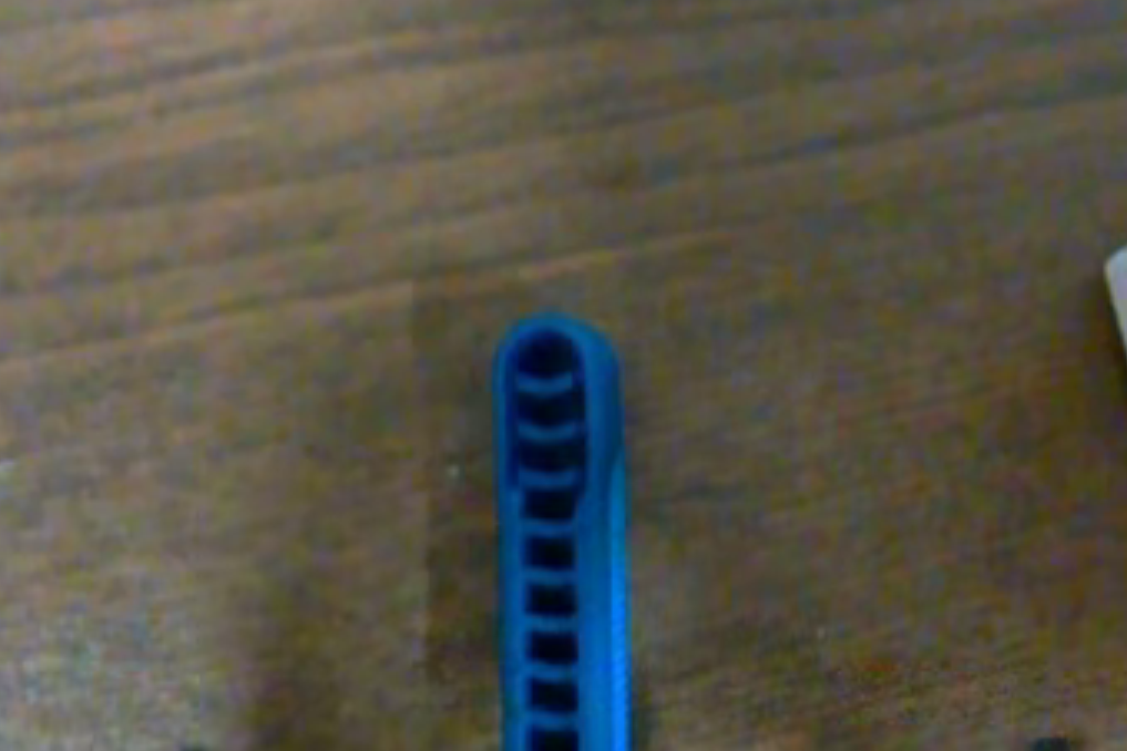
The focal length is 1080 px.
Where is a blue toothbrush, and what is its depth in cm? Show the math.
Location: (553, 370)
Endpoints: (503, 668), (626, 665)
Apparent size = √((626 − 503)² + (668 − 665)²) = 123 px
Real size ≈ 1.2 cm
Distance = focal length × real size ÷ apparent size = 1080 × 1.2 ÷ 123 = 10.5 cm
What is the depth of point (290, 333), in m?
0.109
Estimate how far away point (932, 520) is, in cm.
11.6
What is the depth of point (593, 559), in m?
0.102
